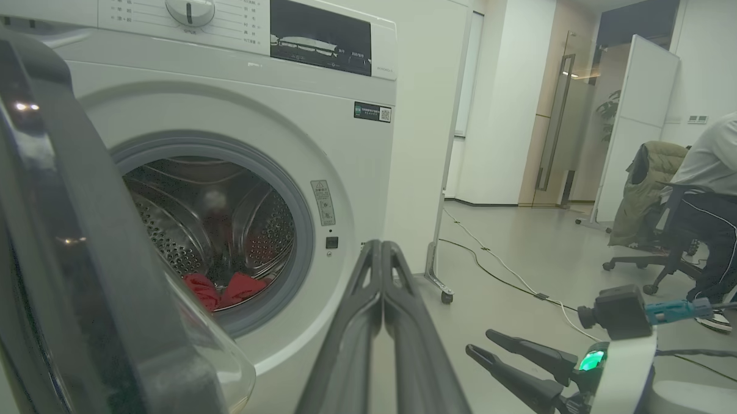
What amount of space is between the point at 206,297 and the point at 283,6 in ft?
1.477

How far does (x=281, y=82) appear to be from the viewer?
369 millimetres

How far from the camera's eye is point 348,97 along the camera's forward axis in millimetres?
408

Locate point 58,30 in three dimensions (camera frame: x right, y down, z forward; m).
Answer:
(-0.294, -0.168, 0.273)

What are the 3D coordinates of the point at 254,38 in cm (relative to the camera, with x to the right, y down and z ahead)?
(-13.2, -19.6, 35.0)

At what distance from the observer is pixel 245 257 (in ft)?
1.725

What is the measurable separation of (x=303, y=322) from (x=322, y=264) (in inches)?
4.45

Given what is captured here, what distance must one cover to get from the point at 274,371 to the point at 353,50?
1.715 feet

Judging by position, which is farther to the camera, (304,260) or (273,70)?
(304,260)

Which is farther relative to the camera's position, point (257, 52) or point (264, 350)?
point (264, 350)

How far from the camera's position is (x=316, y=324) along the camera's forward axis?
1.715 ft

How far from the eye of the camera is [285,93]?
1.225 feet

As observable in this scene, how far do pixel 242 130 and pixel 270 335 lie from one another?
13.31 inches

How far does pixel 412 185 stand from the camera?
124.3 centimetres

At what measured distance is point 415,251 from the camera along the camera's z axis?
4.352 ft

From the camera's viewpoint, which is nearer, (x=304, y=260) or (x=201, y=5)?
(x=201, y=5)

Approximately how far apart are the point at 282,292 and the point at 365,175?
24.3 cm

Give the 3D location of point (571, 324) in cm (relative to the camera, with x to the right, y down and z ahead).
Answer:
(89.1, 51.5, 124.9)

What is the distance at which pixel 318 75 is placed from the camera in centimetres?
38.5

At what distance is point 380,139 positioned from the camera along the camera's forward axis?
0.446m

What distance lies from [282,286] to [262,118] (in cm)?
27.8
